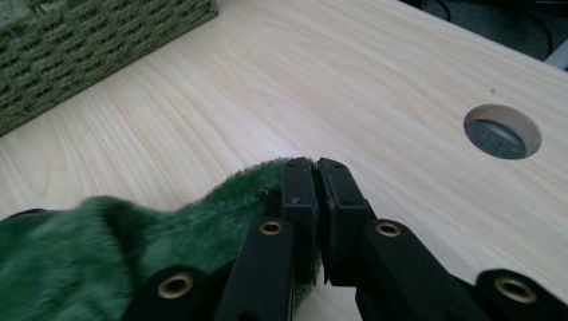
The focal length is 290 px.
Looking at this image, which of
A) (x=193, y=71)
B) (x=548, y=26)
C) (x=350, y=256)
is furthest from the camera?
(x=548, y=26)

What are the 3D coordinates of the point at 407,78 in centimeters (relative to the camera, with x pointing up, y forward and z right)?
(7.0, 24.8, 10.6)

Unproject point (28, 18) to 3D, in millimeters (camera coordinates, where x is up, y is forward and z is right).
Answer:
(111, 225, -198)

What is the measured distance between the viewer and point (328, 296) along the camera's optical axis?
168 mm

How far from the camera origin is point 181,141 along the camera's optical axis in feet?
0.781

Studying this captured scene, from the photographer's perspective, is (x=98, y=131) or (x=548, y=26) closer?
(x=98, y=131)

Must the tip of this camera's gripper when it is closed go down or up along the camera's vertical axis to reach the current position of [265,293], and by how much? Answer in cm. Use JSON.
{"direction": "down", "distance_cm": 1.7}

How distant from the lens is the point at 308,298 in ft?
0.555

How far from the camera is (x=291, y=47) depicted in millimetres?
285

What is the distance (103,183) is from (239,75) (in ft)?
0.480

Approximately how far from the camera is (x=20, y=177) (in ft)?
0.782

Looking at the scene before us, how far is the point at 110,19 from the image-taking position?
260 mm

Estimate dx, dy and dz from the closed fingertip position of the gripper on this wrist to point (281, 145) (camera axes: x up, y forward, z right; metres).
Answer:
(0.018, 0.114, -0.010)

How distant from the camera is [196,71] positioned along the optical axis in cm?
28.1

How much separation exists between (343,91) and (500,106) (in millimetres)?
121

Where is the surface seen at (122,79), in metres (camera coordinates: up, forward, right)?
(0.080, 0.287, -0.160)

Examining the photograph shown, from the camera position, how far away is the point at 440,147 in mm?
211

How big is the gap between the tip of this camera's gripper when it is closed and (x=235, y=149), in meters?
0.126

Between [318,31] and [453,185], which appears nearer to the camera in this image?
[453,185]

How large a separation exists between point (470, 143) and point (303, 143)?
0.122m

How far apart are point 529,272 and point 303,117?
175mm

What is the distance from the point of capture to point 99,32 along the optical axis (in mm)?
261

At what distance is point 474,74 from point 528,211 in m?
0.122

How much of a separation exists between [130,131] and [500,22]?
61.24 inches

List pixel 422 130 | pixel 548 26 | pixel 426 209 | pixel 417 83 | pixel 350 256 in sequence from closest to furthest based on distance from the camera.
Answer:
pixel 350 256 < pixel 426 209 < pixel 422 130 < pixel 417 83 < pixel 548 26

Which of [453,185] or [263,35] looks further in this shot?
[263,35]

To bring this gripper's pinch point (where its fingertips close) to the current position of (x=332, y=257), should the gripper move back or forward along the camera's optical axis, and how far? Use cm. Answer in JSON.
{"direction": "back", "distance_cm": 3.4}
